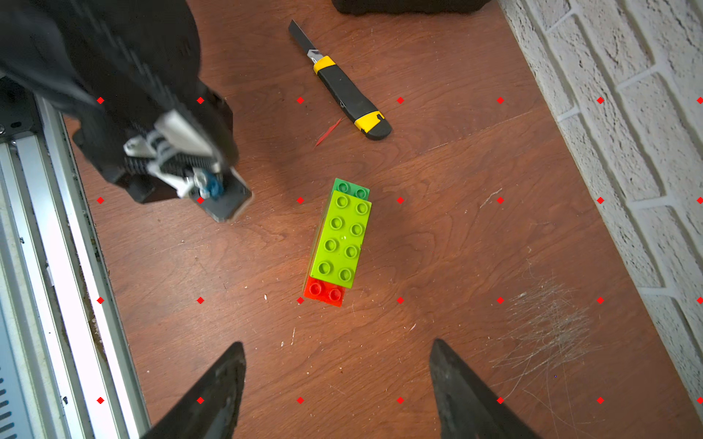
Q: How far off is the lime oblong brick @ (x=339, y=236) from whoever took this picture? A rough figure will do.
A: Estimated at 179 millimetres.
